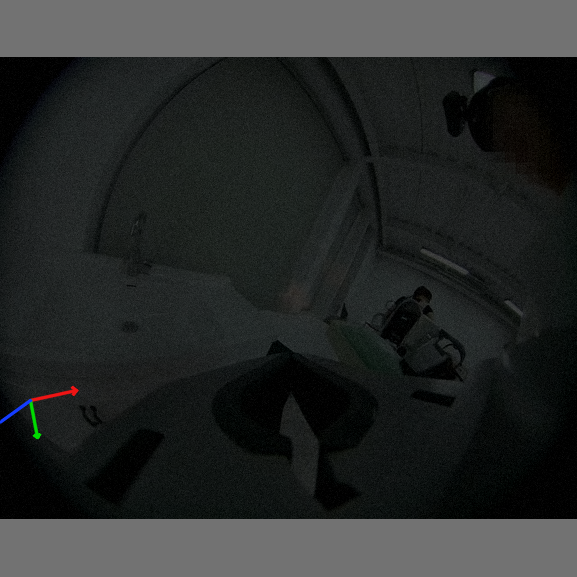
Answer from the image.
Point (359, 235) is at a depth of two hundred one centimetres.
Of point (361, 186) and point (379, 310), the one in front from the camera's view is point (361, 186).
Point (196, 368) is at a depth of twenty-nine centimetres.
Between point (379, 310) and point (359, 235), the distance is two hundred thirty-eight centimetres.
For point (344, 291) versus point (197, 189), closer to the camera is point (197, 189).
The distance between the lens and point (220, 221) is seventy-three centimetres.
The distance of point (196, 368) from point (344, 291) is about two hundred eighty-seven centimetres.
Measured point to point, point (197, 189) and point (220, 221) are twenty-three centimetres apart.
